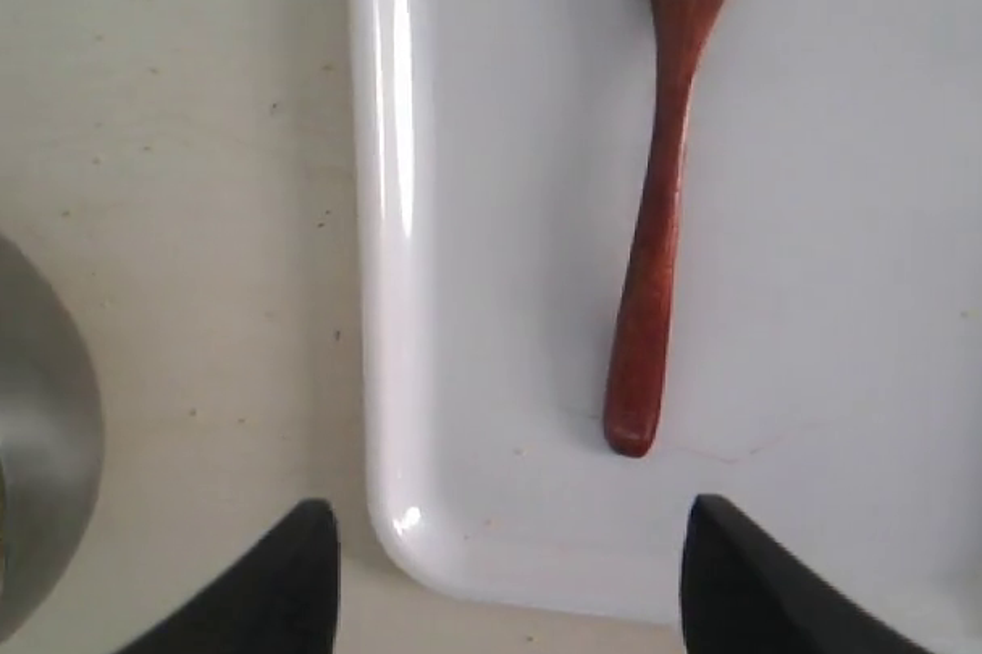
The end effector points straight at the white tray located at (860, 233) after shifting 91 mm to the right and 29 mm up.
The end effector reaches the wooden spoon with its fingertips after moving 44 mm to the right, 79 mm up and 114 mm forward.
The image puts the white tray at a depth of 207 mm.
